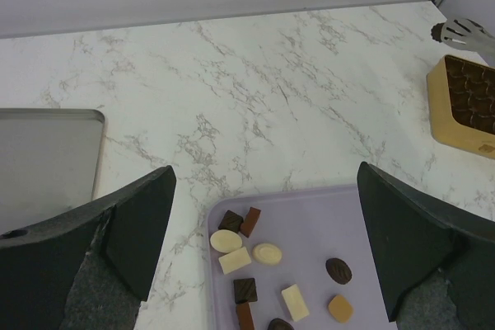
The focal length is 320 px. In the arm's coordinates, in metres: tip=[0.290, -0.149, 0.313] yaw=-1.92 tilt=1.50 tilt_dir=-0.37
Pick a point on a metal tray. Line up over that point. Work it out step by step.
Metal tray: at (50, 146)
Spot straight below the gripper: (223, 288)
Offset right in the image ~ -0.253 m
Offset up in the image ~ 0.173 m
Image right, in the arm's axes = (cos(yaw), sin(yaw)) = (cos(-1.92), sin(-1.92)) = (-0.342, -0.940)
Image up, in the arm's axes = (-sin(yaw), cos(yaw)) = (0.940, -0.342)
Move = offset right * image right + offset up * image up = -0.253 * (-0.342, -0.940) + 0.173 * (0.940, -0.342) = (0.249, 0.179) m
Target = tip + move = (0.290, -0.149) + (0.249, 0.179) = (0.539, 0.030) m
Length of the move = sqrt(0.249**2 + 0.179**2) = 0.307 m
Lined up already (within 0.02 m)? 0.307 >= 0.02, so no
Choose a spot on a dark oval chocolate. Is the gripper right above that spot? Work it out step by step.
Dark oval chocolate: at (338, 268)
Spot straight below the gripper: (223, 288)
Offset right in the image ~ 0.144 m
Offset up in the image ~ 0.026 m
Image right, in the arm's axes = (cos(yaw), sin(yaw)) = (cos(-1.92), sin(-1.92)) = (-0.342, -0.940)
Image up, in the arm's axes = (-sin(yaw), cos(yaw)) = (0.940, -0.342)
Move = offset right * image right + offset up * image up = 0.144 * (-0.342, -0.940) + 0.026 * (0.940, -0.342) = (-0.025, -0.144) m
Target = tip + move = (0.290, -0.149) + (-0.025, -0.144) = (0.265, -0.293) m
Length of the move = sqrt((-0.025)**2 + (-0.144)**2) = 0.146 m
Lined up (within 0.02 m)? 0.146 >= 0.02, so no
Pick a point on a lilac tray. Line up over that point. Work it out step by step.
Lilac tray: at (317, 226)
Spot straight below the gripper: (223, 288)
Offset right in the image ~ 0.124 m
Offset up in the image ~ 0.082 m
Image right, in the arm's axes = (cos(yaw), sin(yaw)) = (cos(-1.92), sin(-1.92)) = (-0.342, -0.940)
Image up, in the arm's axes = (-sin(yaw), cos(yaw)) = (0.940, -0.342)
Move = offset right * image right + offset up * image up = 0.124 * (-0.342, -0.940) + 0.082 * (0.940, -0.342) = (0.035, -0.145) m
Target = tip + move = (0.290, -0.149) + (0.035, -0.145) = (0.325, -0.294) m
Length of the move = sqrt(0.035**2 + (-0.145)**2) = 0.149 m
Lined up already (within 0.02 m)? 0.149 >= 0.02, so no
